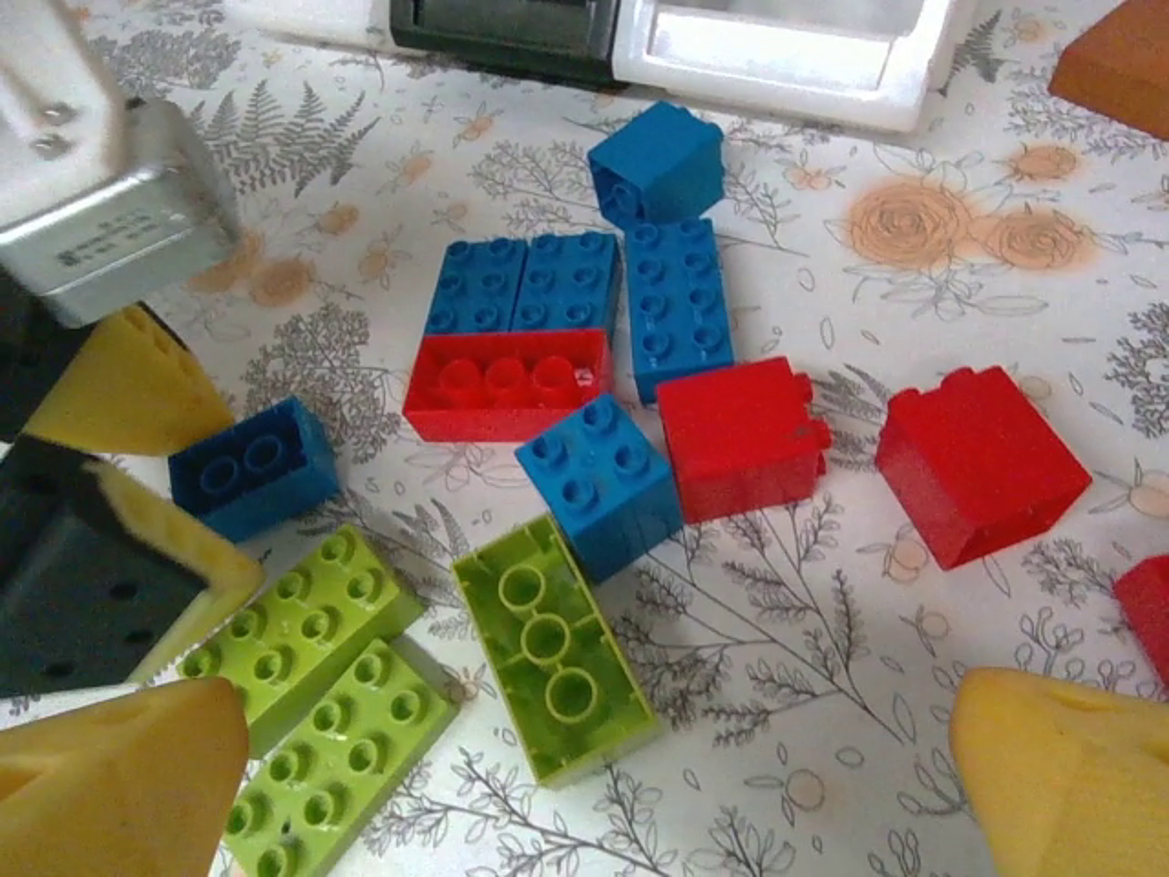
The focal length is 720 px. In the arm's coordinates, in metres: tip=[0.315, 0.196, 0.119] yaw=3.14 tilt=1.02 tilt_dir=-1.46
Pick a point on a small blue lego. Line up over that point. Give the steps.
Small blue lego: pixel (680, 327)
Going straight down, the gripper lands at: (675, 798)
Error right in the image: about 0.015 m
Error up in the image: about 0.134 m
Image right, in the arm's axes = (cos(yaw), sin(yaw)) = (cos(3.14), sin(3.14)) = (-1.000, 0.002)
Image up, in the arm's axes = (-sin(yaw), cos(yaw)) = (-0.002, -1.000)
Move = error right * image right + error up * image up = 0.015 * (-1.000, 0.002) + 0.134 * (-0.002, -1.000) = (-0.015, -0.134) m
Goal = tip + move = (0.315, 0.196) + (-0.015, -0.134) = (0.300, 0.062) m
Distance to move = sqrt((-0.015)^2 + (-0.134)^2) = 0.135 m
Lined up already (within 0.02 m)? 0.135 >= 0.02, so no
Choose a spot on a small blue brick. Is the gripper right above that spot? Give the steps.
Small blue brick: pixel (252, 475)
Going straight down, the gripper lands at: (675, 798)
Error right in the image: about -0.128 m
Error up in the image: about 0.098 m
Image right, in the arm's axes = (cos(yaw), sin(yaw)) = (cos(3.14), sin(3.14)) = (-1.000, 0.002)
Image up, in the arm's axes = (-sin(yaw), cos(yaw)) = (-0.002, -1.000)
Move = error right * image right + error up * image up = -0.128 * (-1.000, 0.002) + 0.098 * (-0.002, -1.000) = (0.128, -0.098) m
Goal = tip + move = (0.315, 0.196) + (0.128, -0.098) = (0.443, 0.098) m
Distance to move = sqrt(0.128^2 + (-0.098)^2) = 0.161 m
Lined up (within 0.02 m)? 0.161 >= 0.02, so no
